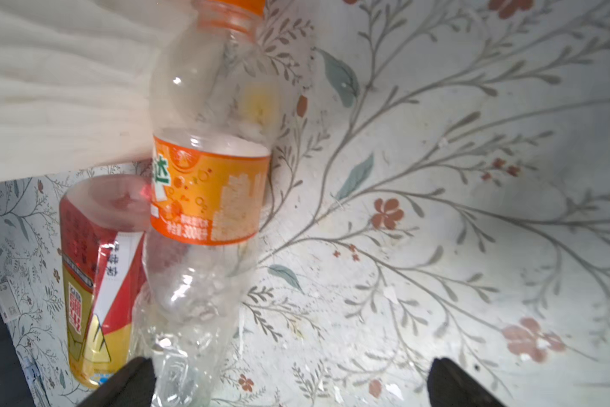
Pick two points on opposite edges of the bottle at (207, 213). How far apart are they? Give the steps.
Physical span ≈ 5.1 cm
Opposite edges: (151, 209), (259, 218)
Apparent span = √((259 - 151)² + (218 - 209)²) = 108 px
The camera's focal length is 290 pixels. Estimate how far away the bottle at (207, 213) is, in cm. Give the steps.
Depth = focal length × physical span / apparent span = 290 × 5.1 / 108 = 13.7 cm
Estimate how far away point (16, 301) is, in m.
0.461
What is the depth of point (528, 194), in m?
0.112
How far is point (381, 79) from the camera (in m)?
0.131
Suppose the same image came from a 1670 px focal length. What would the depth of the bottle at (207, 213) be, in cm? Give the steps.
Depth = focal length × physical span / apparent span = 1670 × 5.1 / 108 = 78.9 cm
